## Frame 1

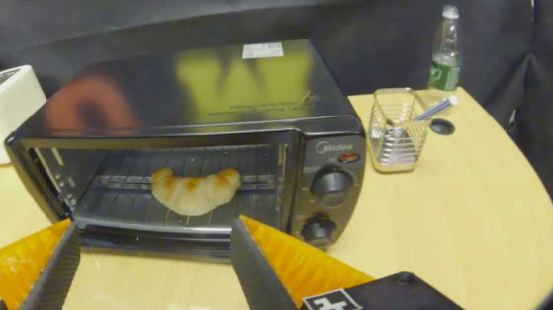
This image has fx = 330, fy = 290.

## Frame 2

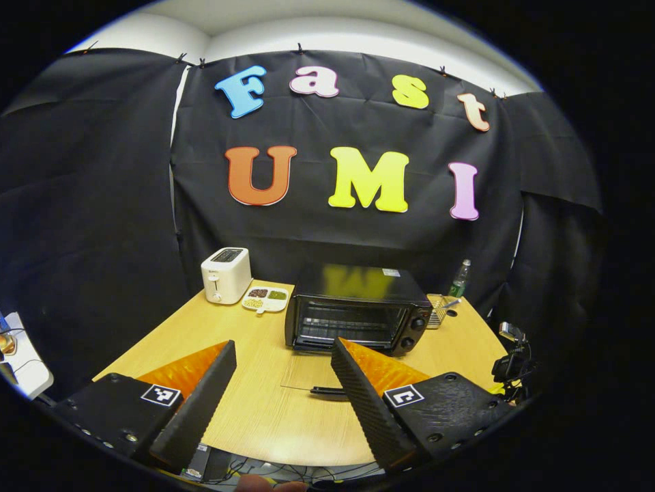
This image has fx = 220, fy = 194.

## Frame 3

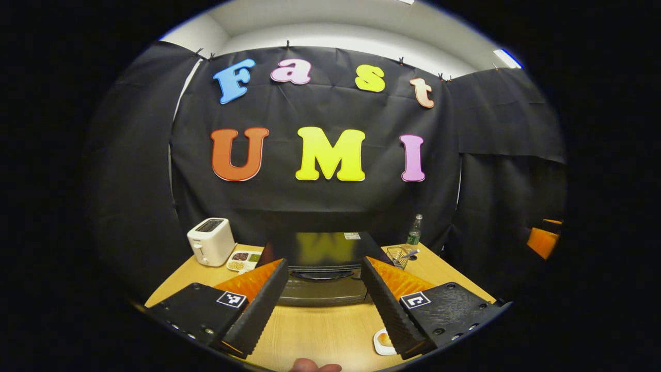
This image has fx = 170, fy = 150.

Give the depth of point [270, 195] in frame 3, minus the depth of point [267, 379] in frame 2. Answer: 13.9in.
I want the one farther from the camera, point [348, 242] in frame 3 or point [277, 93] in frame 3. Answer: Point [277, 93] in frame 3.
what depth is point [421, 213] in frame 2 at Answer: Roughly 32.4in.
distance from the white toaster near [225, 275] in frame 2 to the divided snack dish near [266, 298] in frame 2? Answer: Roughly 6.5in.
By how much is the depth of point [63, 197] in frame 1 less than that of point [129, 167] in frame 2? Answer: 7.8in.
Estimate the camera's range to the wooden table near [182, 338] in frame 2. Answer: Roughly 15.8in.
